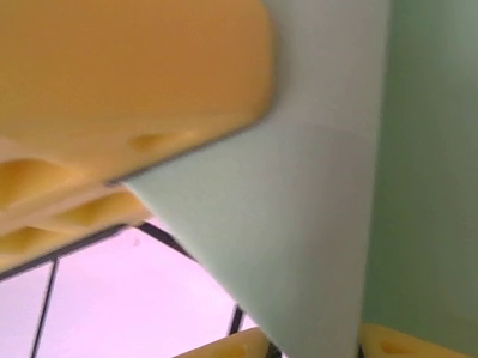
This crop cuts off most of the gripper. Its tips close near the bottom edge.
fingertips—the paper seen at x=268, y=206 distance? 4.8 cm
